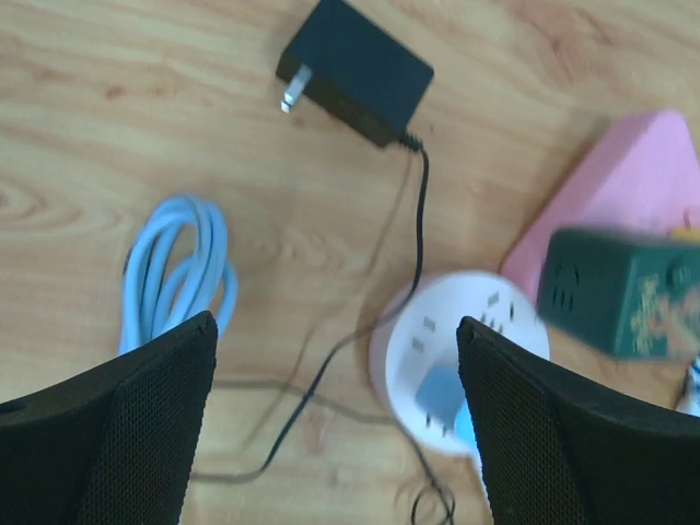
(1) From the camera's view, which of the two is not the leftmost: the black plug adapter or the pink block located at <636, 188>? Return JSON.
Solution: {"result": "the pink block"}
(2) Which way, left or right, would the pink block located at <636, 188> travel in the picture if someone kicked it straight away from the black plug adapter? Return JSON.
Solution: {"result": "right"}
(3) Moving your eyes downward from the top of the picture, which do you hit first: the black plug adapter or the pink block located at <636, 188>? Return JSON.
Solution: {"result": "the black plug adapter"}
